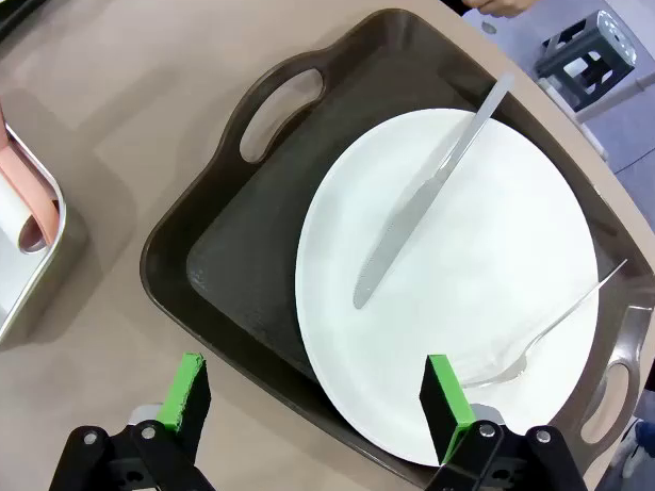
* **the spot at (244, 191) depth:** 24.8cm
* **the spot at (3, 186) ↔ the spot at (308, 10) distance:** 26.4cm
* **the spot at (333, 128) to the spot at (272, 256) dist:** 10.1cm
